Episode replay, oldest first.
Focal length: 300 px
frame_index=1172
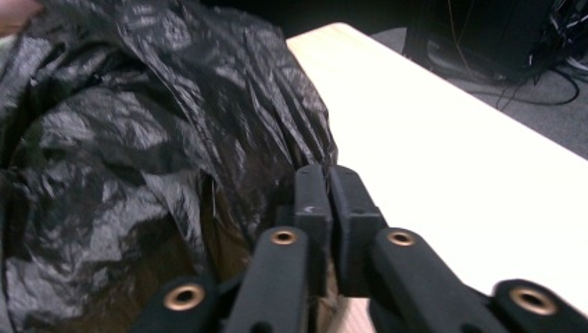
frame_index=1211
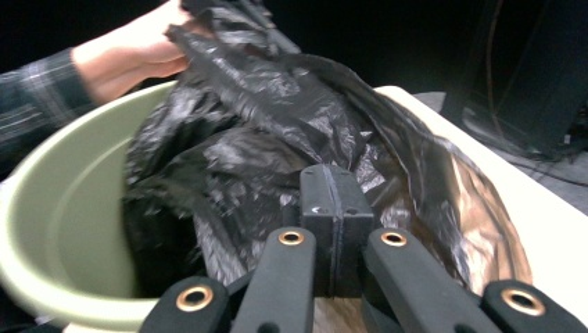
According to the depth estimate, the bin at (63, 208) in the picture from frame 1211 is 7.6 in from the camera.
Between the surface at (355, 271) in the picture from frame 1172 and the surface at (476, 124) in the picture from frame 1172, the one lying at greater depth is the surface at (476, 124) in the picture from frame 1172.
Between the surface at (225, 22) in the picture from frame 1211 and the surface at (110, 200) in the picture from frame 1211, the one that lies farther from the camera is the surface at (225, 22) in the picture from frame 1211.
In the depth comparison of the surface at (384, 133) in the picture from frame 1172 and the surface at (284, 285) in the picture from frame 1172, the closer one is the surface at (284, 285) in the picture from frame 1172.
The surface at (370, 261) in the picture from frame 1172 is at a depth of 2.8 in.
